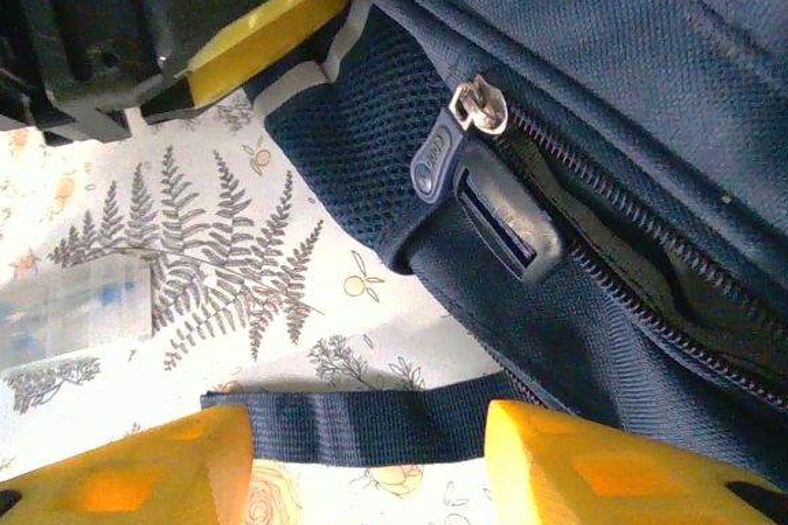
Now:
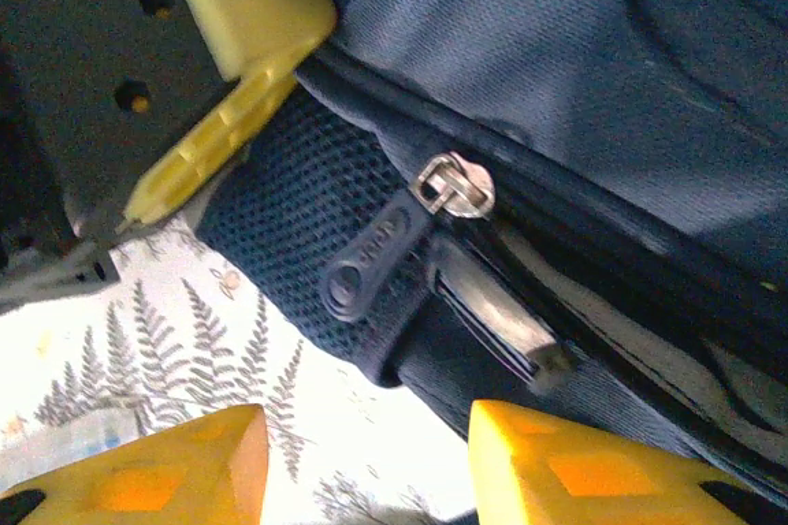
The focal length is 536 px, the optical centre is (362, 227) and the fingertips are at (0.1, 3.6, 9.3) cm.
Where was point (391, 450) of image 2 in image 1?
[390, 326]
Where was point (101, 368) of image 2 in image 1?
[121, 221]
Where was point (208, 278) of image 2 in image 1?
[240, 152]
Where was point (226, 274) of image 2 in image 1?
[258, 151]
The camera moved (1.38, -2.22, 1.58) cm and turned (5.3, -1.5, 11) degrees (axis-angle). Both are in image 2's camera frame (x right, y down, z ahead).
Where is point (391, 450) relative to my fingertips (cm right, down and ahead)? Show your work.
In image 1: (390, 326)
Lens distortion: small
With the camera's turn undone = (390, 326) rotated by (-5.3, 1.5, -11) degrees = (428, 370)
Shift in y = 370 - 450 = -80 px
Pixels from centre = 370 - 227 = 143 px
Depth = (focal length * move down - pixels from centre * move ahead) / shift = (536 * (-2.22) - 143 * 1.58) / (-80) = (-1189.92 - 225.94) / (-80) = -1415.86 / (-80) = 17.7 cm
Right of the camera = (x - centre x) * depth / focal length = (391 - 362) * 17.7 / 536 = 1.0 cm
Down from the camera = (y - centre y) * depth / focal length = (450 - 227) * 17.7 / 536 = 7.4 cm
Offset = (right, down, depth) - fingertips = (1.0, 7.4, 17.7) - (0.1, 3.6, 9.3) = (0.9, 3.8, 8.4) cm
Is that point where the fingertips would close? no
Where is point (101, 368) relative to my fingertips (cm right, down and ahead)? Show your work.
In image 1: (121, 221)
Lens distortion: small
With the camera's turn undone = (121, 221) rotated by (-5.3, 1.5, -11) degrees = (144, 315)
Shift in y = 315 - 368 = -53 px
Pixels from centre = 315 - 227 = 88 px
Depth = (focal length * move down - pixels from centre * move ahead) / shift = (536 * (-2.22) - 88 * 1.58) / (-53) = (-1189.92 - 139.04) / (-53) = -1328.96 / (-53) = 25.1 cm
Right of the camera = (x - centre x) * depth / focal length = (101 - 362) * 25.1 / 536 = -12.2 cm
Down from the camera = (y - centre y) * depth / focal length = (368 - 227) * 25.1 / 536 = 6.6 cm
Offset = (right, down, depth) - fingertips = (-12.2, 6.6, 25.1) - (0.1, 3.6, 9.3) = (-12.3, 3.0, 15.8) cm
Is that point where the fingertips would close? no
